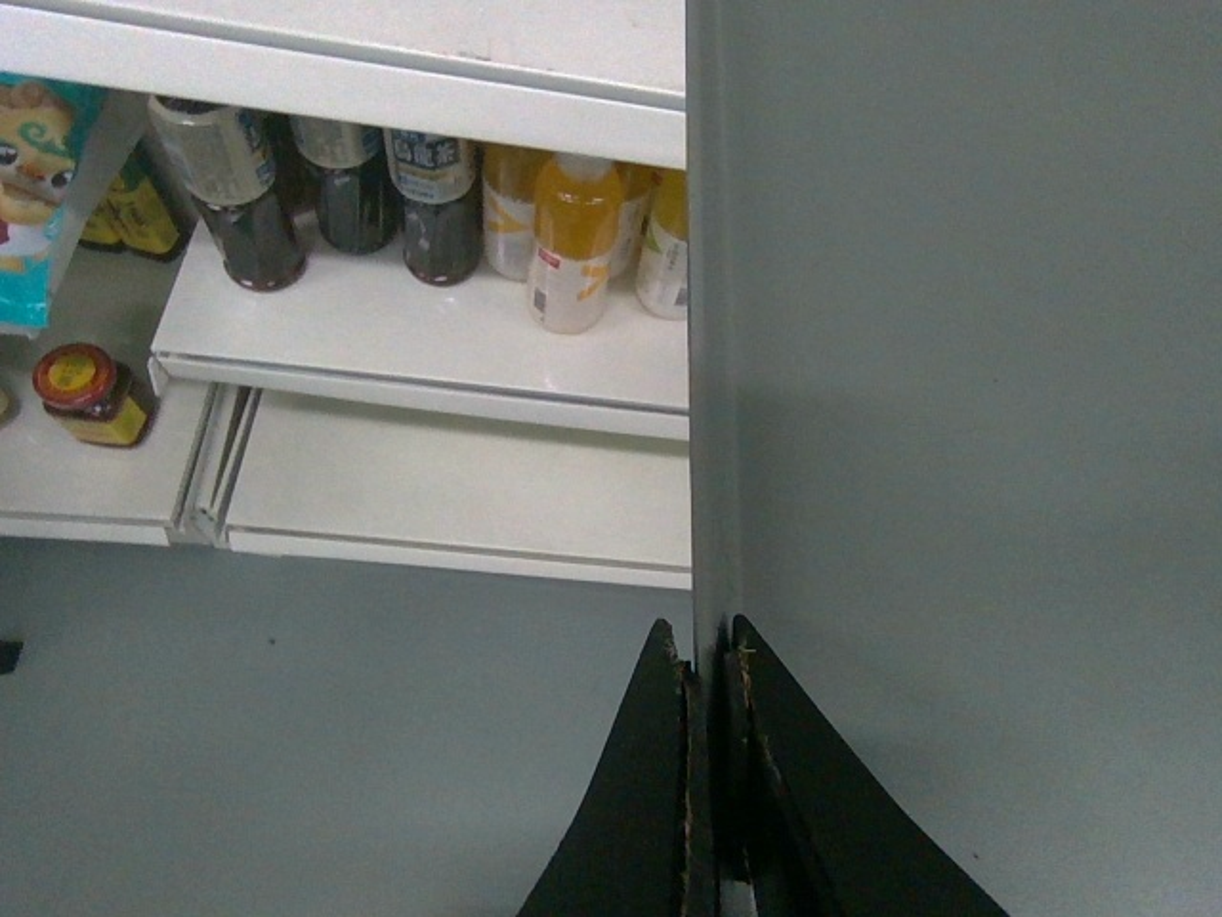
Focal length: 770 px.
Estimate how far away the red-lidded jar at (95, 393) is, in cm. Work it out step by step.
Real size ≈ 8.5 cm
Endpoints: (67, 427), (121, 363)
Apparent size = √((121 - 67)² + (427 - 363)²) = 84 px
Depth = focal length × real size / apparent size = 770 × 8.5 / 84 = 77.9 cm
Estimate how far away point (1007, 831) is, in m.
0.099
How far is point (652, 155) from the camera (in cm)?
37.0
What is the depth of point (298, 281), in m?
0.636
